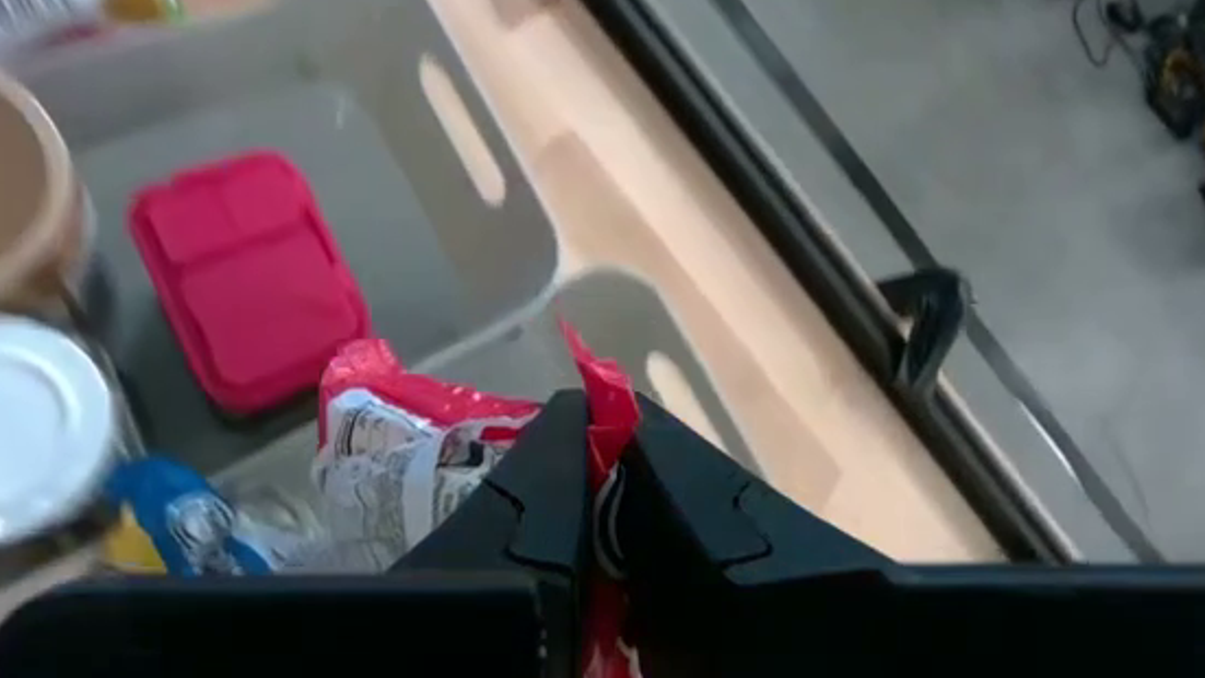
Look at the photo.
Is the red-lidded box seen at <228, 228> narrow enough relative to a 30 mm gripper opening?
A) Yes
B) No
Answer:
B
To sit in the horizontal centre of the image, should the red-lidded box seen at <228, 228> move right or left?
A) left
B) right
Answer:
B
